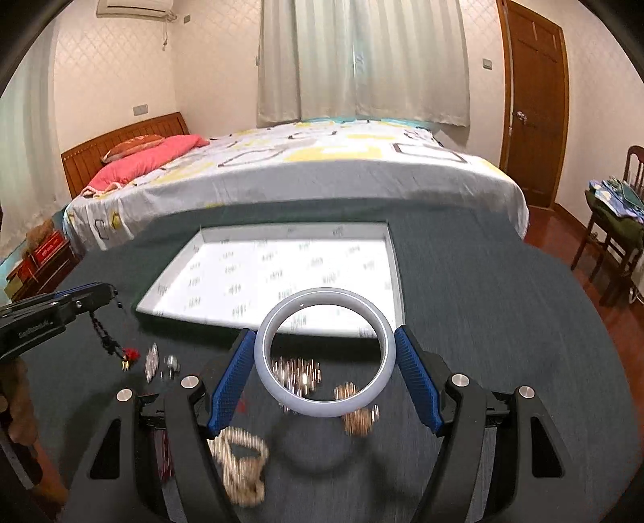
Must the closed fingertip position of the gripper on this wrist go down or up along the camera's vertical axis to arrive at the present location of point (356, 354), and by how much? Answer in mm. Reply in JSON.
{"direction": "down", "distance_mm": 43}

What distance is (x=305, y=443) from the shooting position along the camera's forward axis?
6.20 inches

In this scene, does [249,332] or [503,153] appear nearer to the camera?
[249,332]

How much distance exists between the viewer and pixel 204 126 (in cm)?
177.9

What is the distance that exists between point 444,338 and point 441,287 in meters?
0.081

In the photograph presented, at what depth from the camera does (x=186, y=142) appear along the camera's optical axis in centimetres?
129.9

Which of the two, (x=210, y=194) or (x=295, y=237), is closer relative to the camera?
(x=295, y=237)

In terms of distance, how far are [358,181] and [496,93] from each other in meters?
1.894

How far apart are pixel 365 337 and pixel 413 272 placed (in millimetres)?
152

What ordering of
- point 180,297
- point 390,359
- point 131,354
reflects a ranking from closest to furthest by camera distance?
point 390,359
point 131,354
point 180,297

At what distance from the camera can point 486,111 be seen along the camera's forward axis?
4.387ft

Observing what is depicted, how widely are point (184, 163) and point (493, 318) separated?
3.992ft

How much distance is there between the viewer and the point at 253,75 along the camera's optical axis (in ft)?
4.853

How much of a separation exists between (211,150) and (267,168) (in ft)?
2.812

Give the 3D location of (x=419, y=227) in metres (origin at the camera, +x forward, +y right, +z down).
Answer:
(0.420, 0.170, -0.076)

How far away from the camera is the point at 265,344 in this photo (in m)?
0.114

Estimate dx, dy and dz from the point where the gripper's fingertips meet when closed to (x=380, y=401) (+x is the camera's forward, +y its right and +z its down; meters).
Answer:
(0.053, 0.045, 0.074)

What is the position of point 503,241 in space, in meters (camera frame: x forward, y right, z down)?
(0.386, 0.345, -0.055)

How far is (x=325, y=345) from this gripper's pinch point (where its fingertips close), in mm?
90

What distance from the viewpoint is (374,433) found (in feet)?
0.524

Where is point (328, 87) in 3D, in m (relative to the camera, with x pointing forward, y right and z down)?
(1.442, 0.023, -1.323)

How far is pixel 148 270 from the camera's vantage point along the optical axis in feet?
1.193

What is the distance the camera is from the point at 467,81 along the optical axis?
119.9 cm

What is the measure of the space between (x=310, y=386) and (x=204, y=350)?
12.4 centimetres

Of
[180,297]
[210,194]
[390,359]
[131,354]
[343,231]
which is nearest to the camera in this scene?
[390,359]

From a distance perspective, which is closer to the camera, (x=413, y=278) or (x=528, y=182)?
(x=413, y=278)

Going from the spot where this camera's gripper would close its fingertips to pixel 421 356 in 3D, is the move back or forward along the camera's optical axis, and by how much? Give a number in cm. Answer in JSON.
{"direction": "back", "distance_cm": 4.1}
